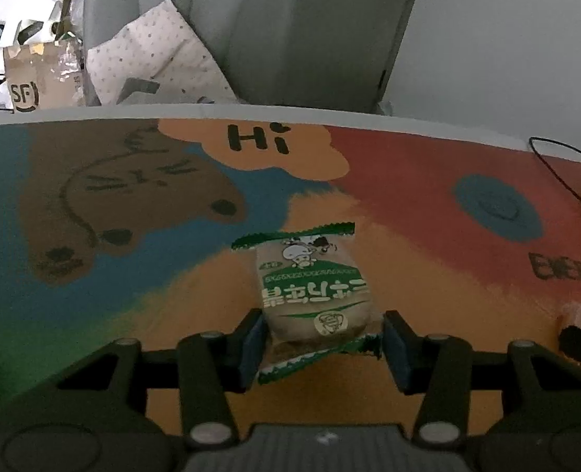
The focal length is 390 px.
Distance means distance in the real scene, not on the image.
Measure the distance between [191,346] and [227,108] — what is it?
0.296 metres

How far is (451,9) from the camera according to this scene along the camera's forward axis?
4.062 feet

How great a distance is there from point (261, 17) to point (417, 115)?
40.17 inches

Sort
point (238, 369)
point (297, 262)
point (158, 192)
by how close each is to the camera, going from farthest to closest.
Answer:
1. point (158, 192)
2. point (297, 262)
3. point (238, 369)

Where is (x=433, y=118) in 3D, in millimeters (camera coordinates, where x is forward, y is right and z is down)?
(1432, 564, -469)

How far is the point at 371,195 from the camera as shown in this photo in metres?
0.291

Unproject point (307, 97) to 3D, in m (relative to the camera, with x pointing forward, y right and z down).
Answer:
(1.865, 0.077, -0.690)

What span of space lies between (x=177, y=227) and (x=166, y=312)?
0.205ft

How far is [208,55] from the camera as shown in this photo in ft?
2.522

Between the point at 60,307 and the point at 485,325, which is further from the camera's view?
the point at 485,325

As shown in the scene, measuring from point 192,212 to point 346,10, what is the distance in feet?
5.478

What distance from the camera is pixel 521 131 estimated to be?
95.5 cm

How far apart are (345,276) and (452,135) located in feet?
1.007

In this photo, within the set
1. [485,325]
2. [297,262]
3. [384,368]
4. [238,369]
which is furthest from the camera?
[485,325]

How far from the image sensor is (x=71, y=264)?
20.4cm

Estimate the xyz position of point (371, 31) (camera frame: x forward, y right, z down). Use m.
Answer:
(1.628, 0.364, -0.964)

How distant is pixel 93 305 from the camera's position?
0.189m

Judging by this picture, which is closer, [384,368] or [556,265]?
[384,368]

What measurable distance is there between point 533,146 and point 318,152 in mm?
312

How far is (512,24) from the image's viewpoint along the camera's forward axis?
931 millimetres

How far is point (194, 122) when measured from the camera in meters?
0.329

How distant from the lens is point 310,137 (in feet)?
1.105
